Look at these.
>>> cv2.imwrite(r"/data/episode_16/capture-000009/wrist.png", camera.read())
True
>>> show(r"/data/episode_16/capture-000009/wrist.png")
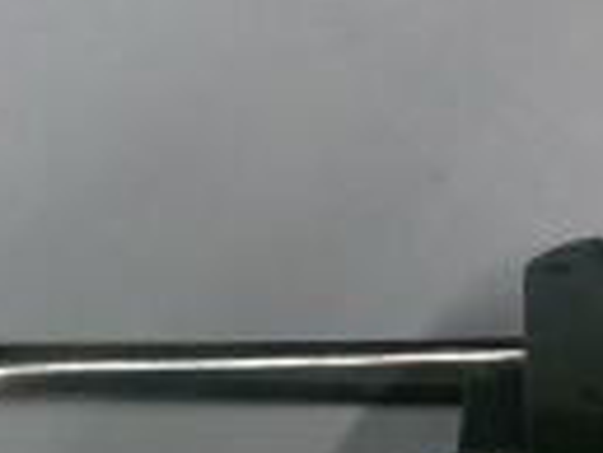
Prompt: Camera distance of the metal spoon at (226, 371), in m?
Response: about 0.115 metres

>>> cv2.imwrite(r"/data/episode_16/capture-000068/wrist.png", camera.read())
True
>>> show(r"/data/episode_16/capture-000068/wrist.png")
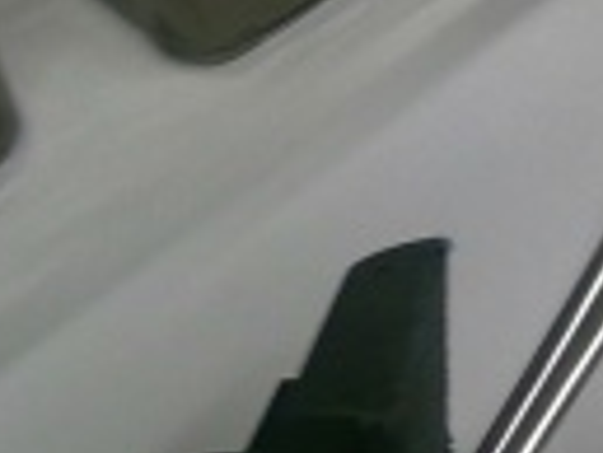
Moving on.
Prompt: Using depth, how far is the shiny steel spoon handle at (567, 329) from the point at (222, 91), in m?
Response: about 0.076 metres

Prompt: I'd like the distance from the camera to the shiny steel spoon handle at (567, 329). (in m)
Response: about 0.159 metres

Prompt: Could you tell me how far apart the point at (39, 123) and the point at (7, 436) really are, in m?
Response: about 0.057 metres

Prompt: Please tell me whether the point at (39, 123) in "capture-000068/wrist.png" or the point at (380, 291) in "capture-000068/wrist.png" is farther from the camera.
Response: the point at (39, 123) in "capture-000068/wrist.png"

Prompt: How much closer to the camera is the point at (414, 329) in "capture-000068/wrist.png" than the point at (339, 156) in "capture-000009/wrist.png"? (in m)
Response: 0.040 metres

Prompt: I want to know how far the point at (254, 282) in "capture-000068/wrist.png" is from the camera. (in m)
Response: about 0.167 metres

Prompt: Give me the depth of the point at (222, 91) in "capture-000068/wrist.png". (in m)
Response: about 0.190 metres

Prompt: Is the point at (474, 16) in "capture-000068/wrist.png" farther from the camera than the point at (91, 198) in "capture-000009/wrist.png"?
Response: yep

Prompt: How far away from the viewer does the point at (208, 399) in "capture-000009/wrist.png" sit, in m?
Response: about 0.114 metres

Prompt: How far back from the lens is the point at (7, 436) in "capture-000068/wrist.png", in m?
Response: about 0.153 metres

